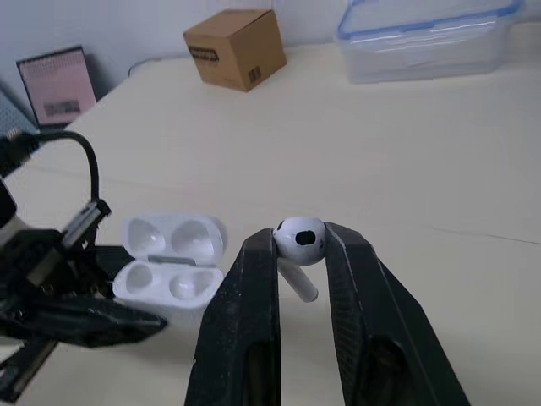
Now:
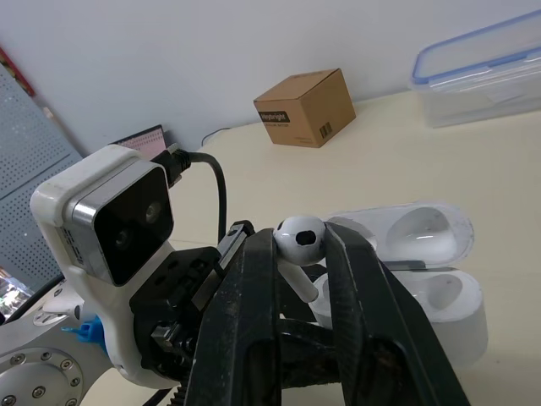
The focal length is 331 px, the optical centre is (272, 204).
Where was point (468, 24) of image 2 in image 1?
out of view
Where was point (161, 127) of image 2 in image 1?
[81, 49]
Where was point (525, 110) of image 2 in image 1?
[428, 77]
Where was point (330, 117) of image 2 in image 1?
[260, 60]
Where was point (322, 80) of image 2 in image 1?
[254, 21]
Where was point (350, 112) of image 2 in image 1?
[281, 57]
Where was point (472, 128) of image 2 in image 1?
[384, 88]
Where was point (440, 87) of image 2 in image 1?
[360, 45]
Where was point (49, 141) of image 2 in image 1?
out of view
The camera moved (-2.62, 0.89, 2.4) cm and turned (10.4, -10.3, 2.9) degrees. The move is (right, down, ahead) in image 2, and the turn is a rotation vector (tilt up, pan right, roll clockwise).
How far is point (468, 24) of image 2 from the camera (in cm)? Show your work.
Same point in image 1: out of view, so can't triangulate
Depth by eye ≈ 47.5 cm
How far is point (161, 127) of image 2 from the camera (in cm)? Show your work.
Same point in image 1: (81, 49)
Lens distortion: small
Corrected for the turn = (81, 49) rotated by (-10.4, 10.3, -2.9) degrees = (157, 133)
Disparity in y = 133 − 127 = 6 px, too small to triangulate
Depth by eye ≈ 98.6 cm
